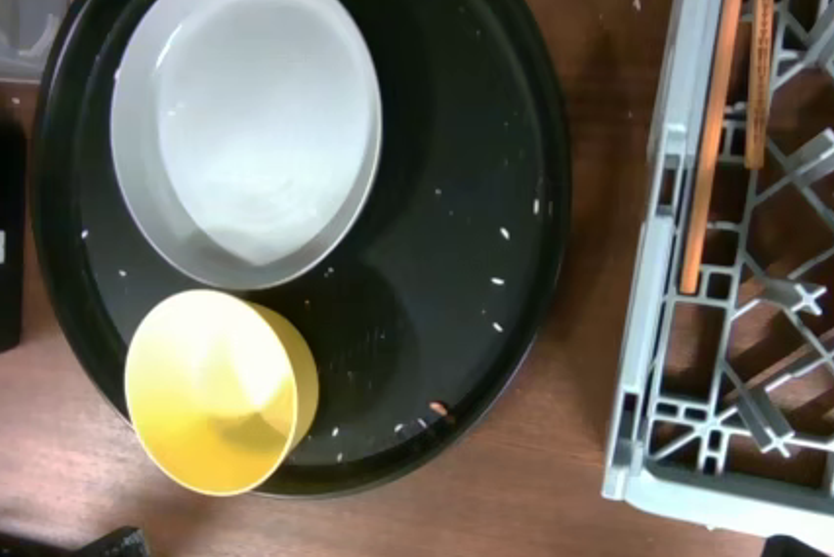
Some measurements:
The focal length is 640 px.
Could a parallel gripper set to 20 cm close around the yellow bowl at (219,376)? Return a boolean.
true
